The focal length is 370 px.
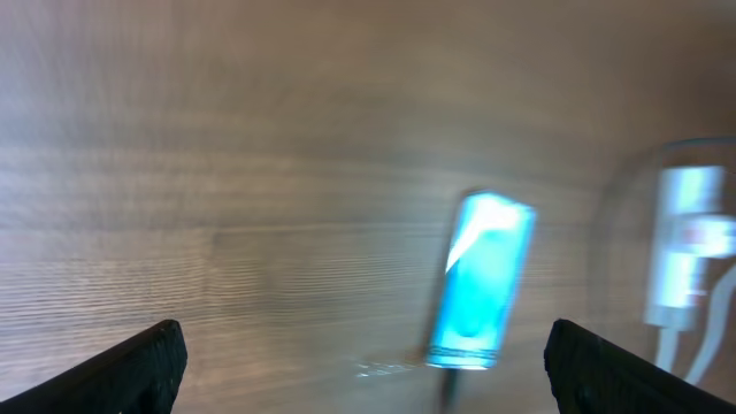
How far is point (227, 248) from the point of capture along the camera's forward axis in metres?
0.223

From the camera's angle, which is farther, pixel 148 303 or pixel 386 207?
pixel 386 207

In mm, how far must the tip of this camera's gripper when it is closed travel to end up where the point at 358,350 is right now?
191

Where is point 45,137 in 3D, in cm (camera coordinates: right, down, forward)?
(-15.7, -3.4, 17.9)

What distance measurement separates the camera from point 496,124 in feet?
1.034

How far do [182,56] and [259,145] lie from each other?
0.062 m

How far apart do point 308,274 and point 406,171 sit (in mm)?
102

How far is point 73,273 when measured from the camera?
189mm

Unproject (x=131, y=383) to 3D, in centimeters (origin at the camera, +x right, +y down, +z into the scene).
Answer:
(-4.7, 3.5, 7.4)

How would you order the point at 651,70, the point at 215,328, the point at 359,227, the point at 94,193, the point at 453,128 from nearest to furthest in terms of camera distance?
1. the point at 94,193
2. the point at 215,328
3. the point at 359,227
4. the point at 453,128
5. the point at 651,70

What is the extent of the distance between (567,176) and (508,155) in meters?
0.085

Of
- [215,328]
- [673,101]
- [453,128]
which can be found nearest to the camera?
[215,328]

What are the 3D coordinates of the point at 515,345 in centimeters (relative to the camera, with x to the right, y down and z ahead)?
(14.0, 13.1, 35.5)

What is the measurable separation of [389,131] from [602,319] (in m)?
0.346

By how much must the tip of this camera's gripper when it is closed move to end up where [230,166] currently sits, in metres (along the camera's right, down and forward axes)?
(-0.081, -0.058, 0.125)

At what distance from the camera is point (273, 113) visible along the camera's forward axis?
0.228 metres

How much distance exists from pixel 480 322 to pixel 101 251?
0.905ft

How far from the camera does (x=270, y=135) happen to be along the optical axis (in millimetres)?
229

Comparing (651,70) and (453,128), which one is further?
(651,70)

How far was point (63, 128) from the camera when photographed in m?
0.182

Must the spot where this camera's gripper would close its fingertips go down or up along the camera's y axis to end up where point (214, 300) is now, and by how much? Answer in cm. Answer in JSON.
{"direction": "down", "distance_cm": 2.2}

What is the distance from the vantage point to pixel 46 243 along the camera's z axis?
0.600 feet

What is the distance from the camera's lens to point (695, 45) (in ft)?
1.510

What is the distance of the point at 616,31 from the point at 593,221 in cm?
19.8

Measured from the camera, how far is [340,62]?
0.246 metres

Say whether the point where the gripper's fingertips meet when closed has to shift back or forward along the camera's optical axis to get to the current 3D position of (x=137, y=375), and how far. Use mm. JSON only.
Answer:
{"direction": "back", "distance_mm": 20}
